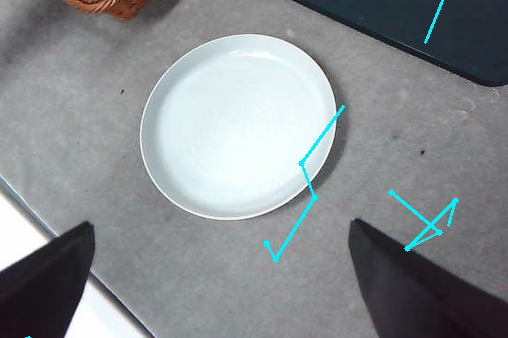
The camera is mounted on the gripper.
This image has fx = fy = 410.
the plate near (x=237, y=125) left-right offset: right: 15 mm
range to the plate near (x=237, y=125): 394 mm
